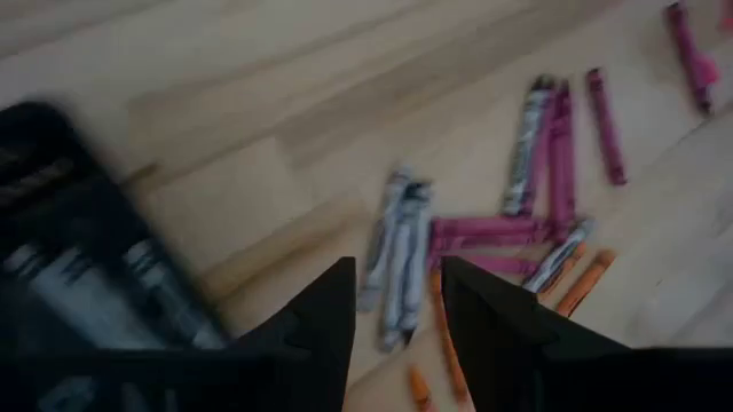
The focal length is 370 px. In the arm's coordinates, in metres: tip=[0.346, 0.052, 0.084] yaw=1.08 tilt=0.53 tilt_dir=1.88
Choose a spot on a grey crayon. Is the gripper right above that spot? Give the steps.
Grey crayon: at (378, 258)
Spot straight below the gripper: (326, 251)
Error right in the image ≈ 0.027 m
Error up in the image ≈ -0.005 m
Image right, in the arm's axes = (cos(yaw), sin(yaw)) = (cos(1.08), sin(1.08)) = (0.471, 0.882)
Image up, in the arm's axes = (-sin(yaw), cos(yaw)) = (-0.882, 0.471)
Move = error right × image right + error up × image up = 0.027 × (0.471, 0.882) + (-0.005) × (-0.882, 0.471) = (0.017, 0.021) m
Target = tip + move = (0.346, 0.052) + (0.017, 0.021) = (0.363, 0.073) m
Length of the move = √(0.017² + 0.021²) = 0.027 m
Lined up (within 0.02 m)? 0.027 ≥ 0.02, so no
